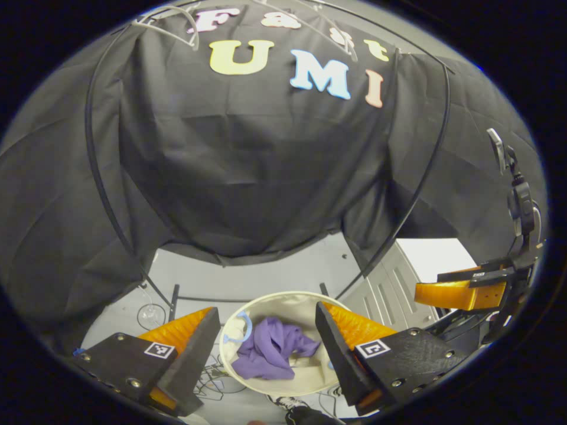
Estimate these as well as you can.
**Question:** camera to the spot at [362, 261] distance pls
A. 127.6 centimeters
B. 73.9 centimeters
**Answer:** A.

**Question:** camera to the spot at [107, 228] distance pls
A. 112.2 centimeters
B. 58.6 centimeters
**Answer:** B.

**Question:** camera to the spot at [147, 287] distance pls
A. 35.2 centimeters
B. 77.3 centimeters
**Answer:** B.

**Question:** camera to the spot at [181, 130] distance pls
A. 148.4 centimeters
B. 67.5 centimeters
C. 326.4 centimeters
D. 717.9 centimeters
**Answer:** B.

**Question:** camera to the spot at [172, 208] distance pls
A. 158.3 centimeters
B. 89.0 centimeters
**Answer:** B.

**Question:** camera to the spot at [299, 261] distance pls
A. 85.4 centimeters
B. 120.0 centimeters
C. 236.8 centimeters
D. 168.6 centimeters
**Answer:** B.

